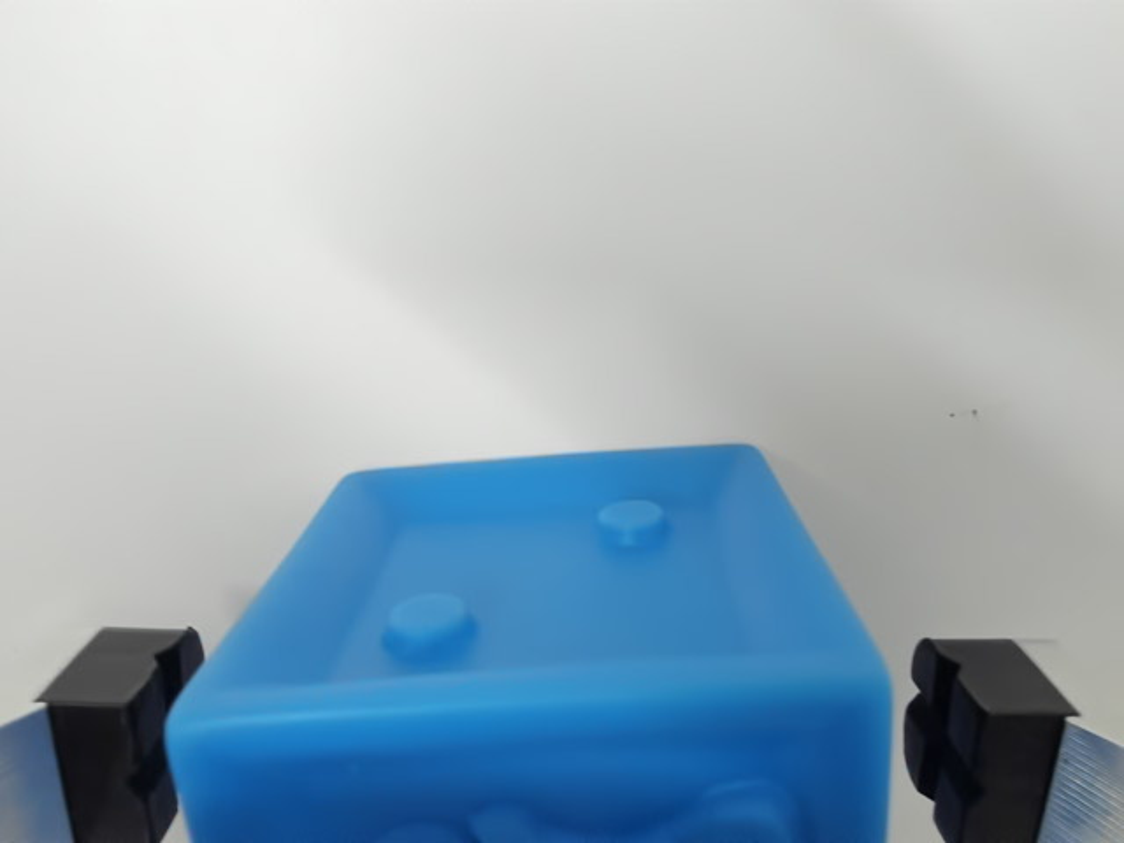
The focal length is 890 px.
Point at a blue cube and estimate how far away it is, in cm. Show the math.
Position in the image: (587, 648)
Edges: (223, 644), (871, 644)
Size in pixels = 871 - 223 = 648 px
True size ~ 5.3 cm
Distance from the camera = focal length * true size / size in pixels = 890 * 5.3 / 648 = 7.3 cm
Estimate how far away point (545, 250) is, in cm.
10.3
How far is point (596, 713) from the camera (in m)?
0.068
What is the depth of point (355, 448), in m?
0.110
